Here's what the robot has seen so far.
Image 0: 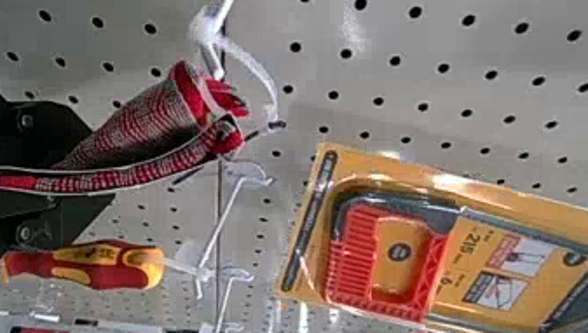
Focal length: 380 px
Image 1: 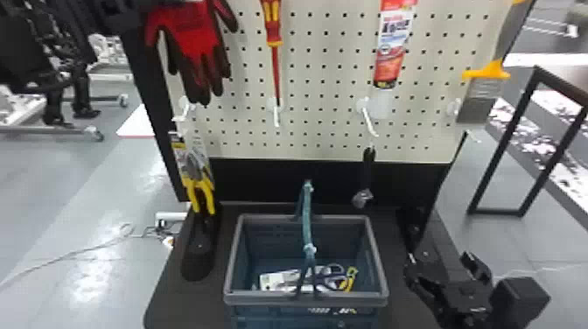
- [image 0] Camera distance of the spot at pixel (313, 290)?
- I'd estimate 10.3 inches.
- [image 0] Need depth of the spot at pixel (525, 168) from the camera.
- 11.3 inches or so.
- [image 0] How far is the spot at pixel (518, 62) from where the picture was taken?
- Roughly 8.8 inches.
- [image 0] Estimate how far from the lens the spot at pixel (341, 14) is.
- It's about 8.0 inches away.
